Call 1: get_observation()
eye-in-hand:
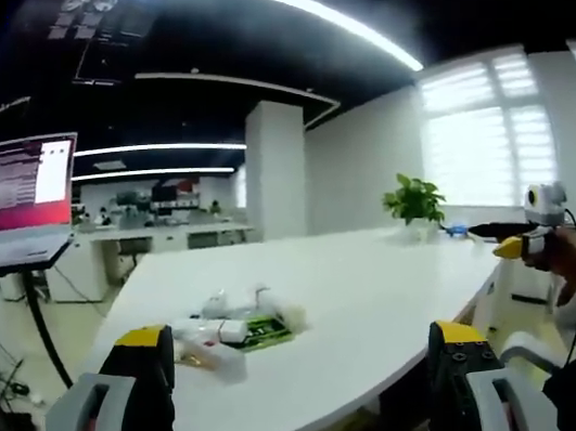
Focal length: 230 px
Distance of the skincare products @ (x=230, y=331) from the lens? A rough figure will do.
1 foot
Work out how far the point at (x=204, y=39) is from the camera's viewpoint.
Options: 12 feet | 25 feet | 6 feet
6 feet
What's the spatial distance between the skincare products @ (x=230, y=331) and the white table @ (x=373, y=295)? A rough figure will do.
1 foot
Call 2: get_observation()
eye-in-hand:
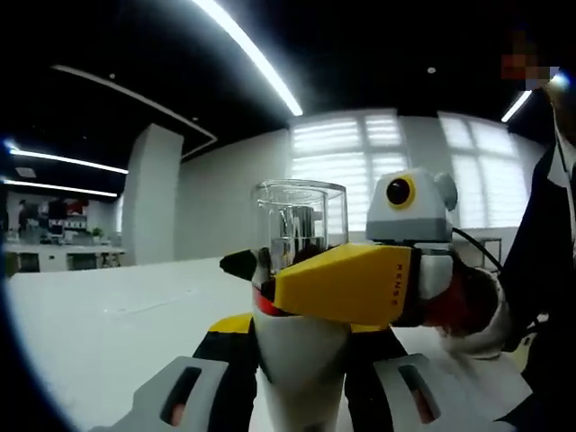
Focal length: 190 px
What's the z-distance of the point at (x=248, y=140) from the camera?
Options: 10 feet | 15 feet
10 feet
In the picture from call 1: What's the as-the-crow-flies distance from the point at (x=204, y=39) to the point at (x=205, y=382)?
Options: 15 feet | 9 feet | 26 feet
9 feet
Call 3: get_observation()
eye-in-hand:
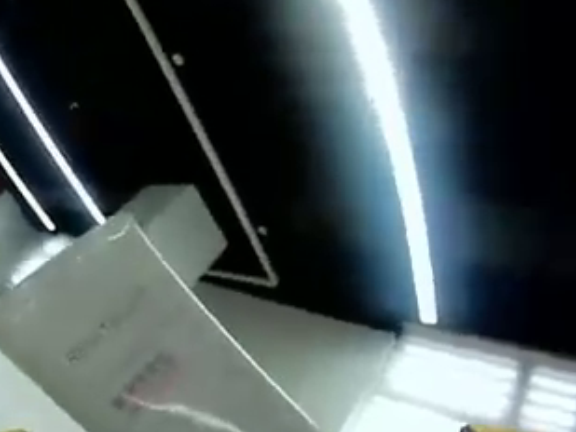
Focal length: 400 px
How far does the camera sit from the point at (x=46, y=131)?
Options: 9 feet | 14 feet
14 feet
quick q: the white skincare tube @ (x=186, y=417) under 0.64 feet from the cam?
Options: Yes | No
Yes
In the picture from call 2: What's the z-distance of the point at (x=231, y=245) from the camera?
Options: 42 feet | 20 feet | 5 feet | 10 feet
10 feet
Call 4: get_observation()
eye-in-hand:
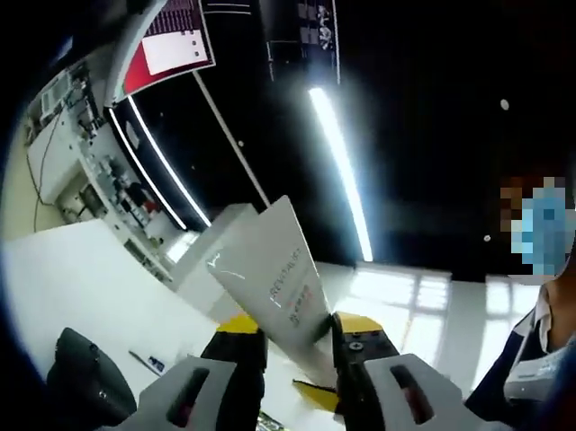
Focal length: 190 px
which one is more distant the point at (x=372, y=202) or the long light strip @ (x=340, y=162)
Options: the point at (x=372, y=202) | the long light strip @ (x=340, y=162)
the point at (x=372, y=202)
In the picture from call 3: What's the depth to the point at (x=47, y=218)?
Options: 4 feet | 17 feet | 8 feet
17 feet
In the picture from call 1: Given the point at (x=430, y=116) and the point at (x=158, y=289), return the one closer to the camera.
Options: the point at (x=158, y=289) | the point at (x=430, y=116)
the point at (x=158, y=289)
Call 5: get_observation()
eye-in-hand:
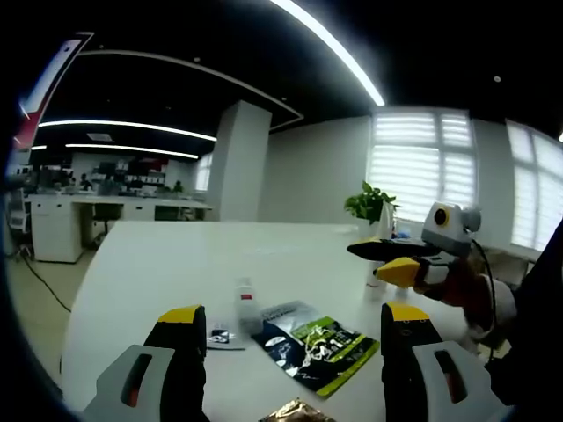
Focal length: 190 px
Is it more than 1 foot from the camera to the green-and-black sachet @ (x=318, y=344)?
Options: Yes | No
No
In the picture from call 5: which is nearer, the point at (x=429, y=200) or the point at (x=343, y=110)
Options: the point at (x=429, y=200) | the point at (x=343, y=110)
the point at (x=429, y=200)
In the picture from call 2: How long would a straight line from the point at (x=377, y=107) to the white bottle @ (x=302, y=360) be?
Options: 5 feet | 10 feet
10 feet
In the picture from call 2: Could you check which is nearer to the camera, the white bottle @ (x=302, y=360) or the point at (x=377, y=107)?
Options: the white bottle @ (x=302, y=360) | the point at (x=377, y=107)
the white bottle @ (x=302, y=360)
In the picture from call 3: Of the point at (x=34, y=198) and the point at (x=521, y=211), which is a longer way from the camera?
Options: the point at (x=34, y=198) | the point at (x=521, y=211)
the point at (x=34, y=198)
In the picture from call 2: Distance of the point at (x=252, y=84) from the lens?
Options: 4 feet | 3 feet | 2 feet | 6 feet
6 feet
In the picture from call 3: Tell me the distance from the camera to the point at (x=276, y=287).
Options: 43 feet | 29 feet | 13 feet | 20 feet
13 feet
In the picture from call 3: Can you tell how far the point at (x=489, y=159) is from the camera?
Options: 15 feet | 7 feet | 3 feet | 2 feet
7 feet
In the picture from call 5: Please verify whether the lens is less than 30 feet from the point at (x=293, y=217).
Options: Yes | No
Yes
